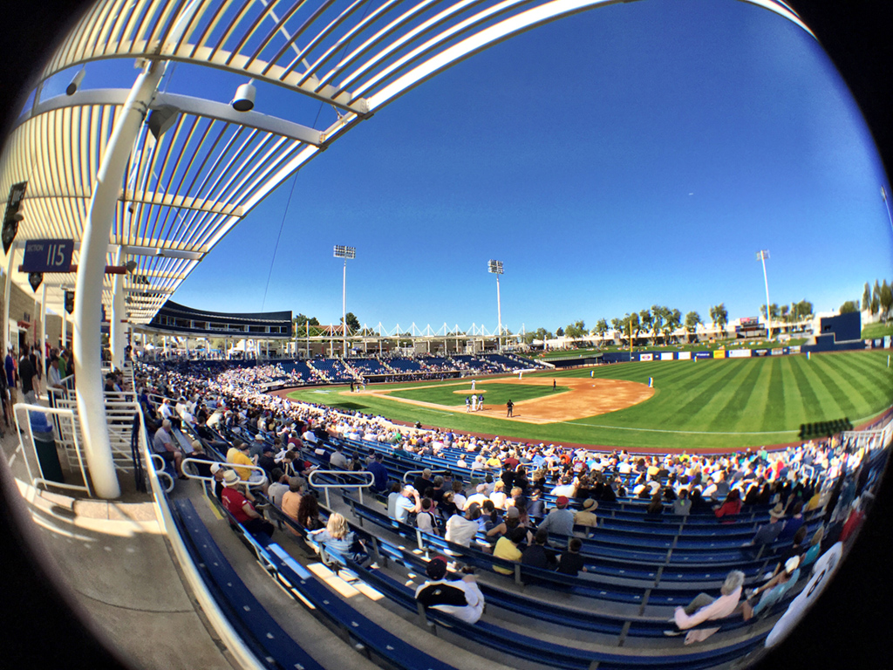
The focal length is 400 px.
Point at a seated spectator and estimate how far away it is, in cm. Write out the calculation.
Location: (707, 609)
Endpoints: (671, 635), (743, 580)
Size in pixels = sqrt((743 - 671)**2 + (635 - 580)**2) = 91 px
Real size ~ 111.0 cm
Depth = focal length * real size / size in pixels = 400 * 111.0 / 91 = 487.9 cm
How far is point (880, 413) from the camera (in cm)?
591.1
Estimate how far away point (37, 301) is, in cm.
545.0
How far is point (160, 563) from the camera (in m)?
4.86
